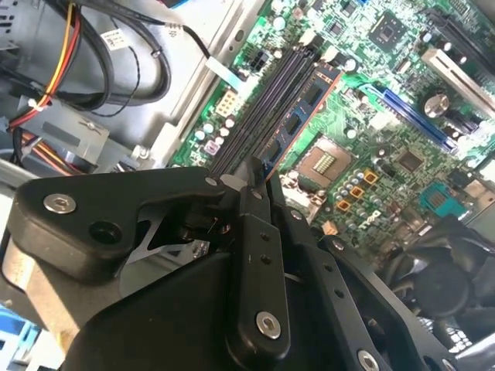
**Is the width of the processor chip at <389, 30> above 1 cm? Write 1 for yes and 0 for no.**
1

**If I'm looking through this camera, how far away is the processor chip at <389, 30>? Give it in cm. Roughly is fine.**
~23 cm

